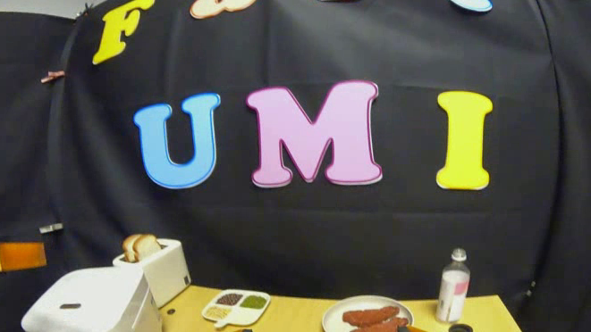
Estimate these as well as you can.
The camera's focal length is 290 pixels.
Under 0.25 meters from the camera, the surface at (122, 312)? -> No.
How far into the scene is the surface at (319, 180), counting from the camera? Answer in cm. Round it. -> Approximately 76 centimeters.
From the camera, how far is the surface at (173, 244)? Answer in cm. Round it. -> Approximately 74 centimeters.
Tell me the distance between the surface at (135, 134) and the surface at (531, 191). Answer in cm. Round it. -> Approximately 126 centimeters.
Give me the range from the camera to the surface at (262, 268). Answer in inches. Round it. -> Approximately 31 inches.
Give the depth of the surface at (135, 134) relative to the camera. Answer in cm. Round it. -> Approximately 83 centimeters.
